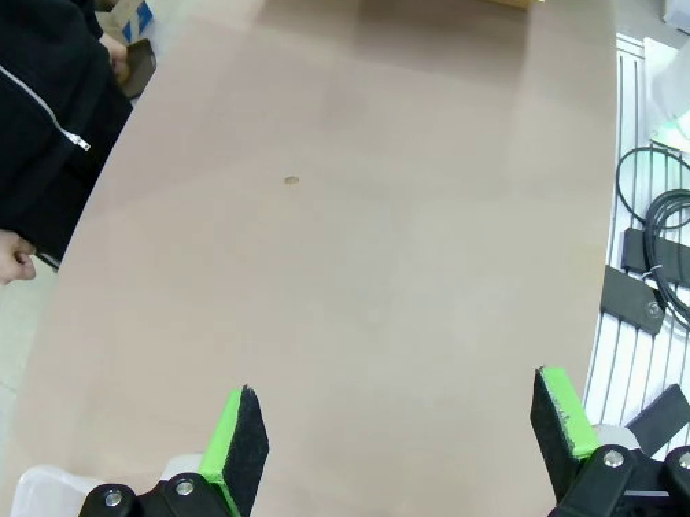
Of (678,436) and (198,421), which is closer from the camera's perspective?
(198,421)

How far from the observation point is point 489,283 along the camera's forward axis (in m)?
0.494

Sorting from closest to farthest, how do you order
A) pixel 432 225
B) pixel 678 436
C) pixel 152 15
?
pixel 432 225 → pixel 678 436 → pixel 152 15

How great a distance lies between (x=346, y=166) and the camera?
542 mm

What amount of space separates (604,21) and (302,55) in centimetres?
43.7

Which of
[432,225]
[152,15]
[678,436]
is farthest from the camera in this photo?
[152,15]

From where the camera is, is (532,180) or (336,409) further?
(532,180)

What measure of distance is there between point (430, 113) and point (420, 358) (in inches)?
11.05

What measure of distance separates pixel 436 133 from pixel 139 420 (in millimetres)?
454

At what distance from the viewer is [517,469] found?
436mm

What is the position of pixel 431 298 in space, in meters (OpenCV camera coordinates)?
(0.087, 0.040, 0.494)

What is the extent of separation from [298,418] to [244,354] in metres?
0.084

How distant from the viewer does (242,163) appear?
552 mm

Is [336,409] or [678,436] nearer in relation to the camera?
[336,409]

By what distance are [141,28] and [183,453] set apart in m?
1.862

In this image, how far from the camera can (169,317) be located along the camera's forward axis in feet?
1.652

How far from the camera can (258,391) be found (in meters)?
0.476

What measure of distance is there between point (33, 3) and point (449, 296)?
61.7 cm

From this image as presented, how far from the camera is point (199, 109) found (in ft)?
1.903

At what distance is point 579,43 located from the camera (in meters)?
0.581

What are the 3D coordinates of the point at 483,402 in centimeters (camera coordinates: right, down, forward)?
(13.4, 14.1, 45.9)

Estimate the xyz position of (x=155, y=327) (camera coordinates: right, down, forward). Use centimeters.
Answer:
(-20.2, 7.3, 50.1)

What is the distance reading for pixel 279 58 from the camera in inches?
23.43
